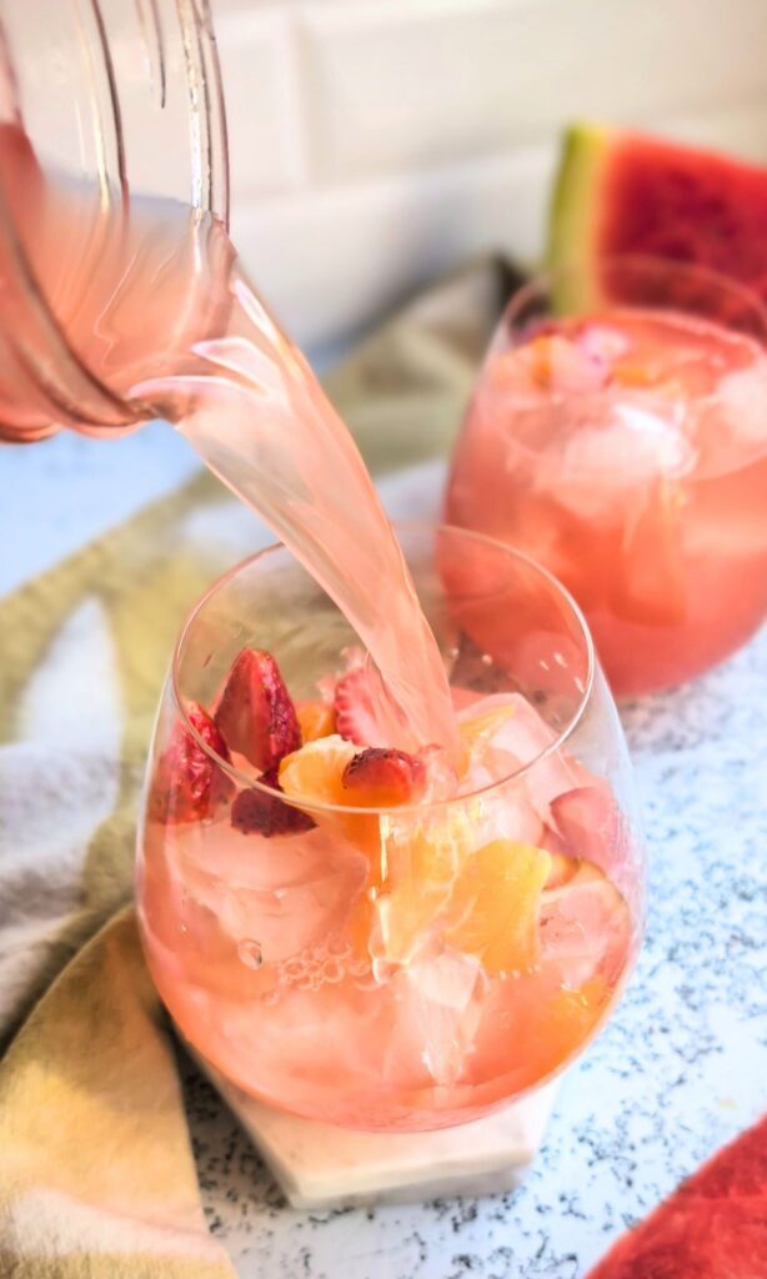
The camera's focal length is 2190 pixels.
Give me the depth of the stemless wine glass @ (x=392, y=888). (Unit: millimeters) 387mm
How much distance separates the camera from the ice cube @ (x=274, y=887), in millimeters? 396mm
Estimate depth: the sliced strawberry @ (x=259, y=710). (Unit: millimeters) 419mm
What is the depth value of the orange slice in glass @ (x=499, y=906), in millimeters? 389mm
Tell me the distance from the viewpoint to the marble coaster. (Unit: millimeters) 413mm
How far away does pixel (x=134, y=316) sit from the point where this was shot, in millimeters? 382mm
